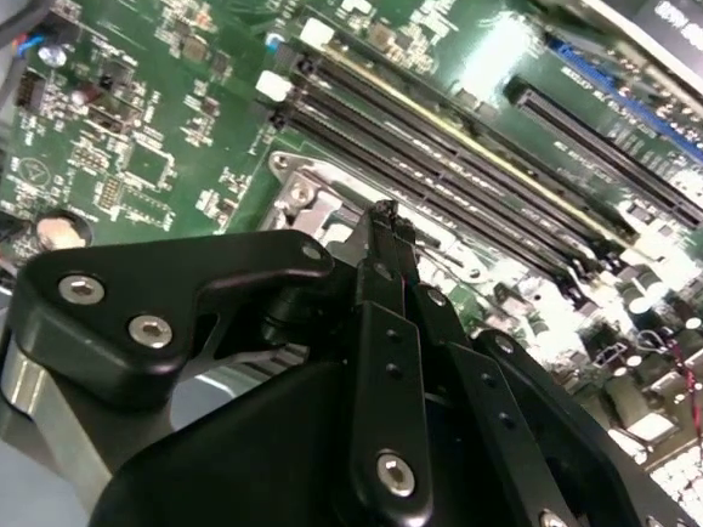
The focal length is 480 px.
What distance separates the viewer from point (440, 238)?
199 mm

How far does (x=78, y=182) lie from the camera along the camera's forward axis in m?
0.195

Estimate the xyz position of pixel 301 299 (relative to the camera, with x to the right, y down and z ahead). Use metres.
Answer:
(-0.011, 0.008, 0.106)

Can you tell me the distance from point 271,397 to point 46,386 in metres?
0.033

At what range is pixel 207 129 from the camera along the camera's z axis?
18.0 centimetres

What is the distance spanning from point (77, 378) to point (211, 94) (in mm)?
131

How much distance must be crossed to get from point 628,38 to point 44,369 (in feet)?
0.397

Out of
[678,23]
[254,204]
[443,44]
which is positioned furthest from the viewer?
[254,204]

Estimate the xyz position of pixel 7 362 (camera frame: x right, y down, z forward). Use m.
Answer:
(-0.053, 0.015, 0.072)

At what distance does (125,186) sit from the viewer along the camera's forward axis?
0.195m

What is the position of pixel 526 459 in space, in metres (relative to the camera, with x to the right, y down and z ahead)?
(0.028, 0.031, 0.076)

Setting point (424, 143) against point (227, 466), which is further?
point (424, 143)

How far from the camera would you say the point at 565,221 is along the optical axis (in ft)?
0.620

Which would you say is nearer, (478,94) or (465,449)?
(465,449)

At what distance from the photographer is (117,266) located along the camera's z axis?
79 millimetres

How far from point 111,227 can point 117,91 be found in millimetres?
60

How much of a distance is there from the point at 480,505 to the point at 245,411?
38 mm

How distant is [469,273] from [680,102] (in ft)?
0.374

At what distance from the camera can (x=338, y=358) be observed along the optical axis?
94mm

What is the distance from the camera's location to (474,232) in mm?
194

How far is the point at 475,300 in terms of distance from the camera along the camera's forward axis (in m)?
0.217

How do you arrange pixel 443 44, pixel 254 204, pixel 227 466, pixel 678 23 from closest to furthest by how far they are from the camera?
1. pixel 227 466
2. pixel 678 23
3. pixel 443 44
4. pixel 254 204

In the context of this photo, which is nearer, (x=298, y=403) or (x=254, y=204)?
(x=298, y=403)
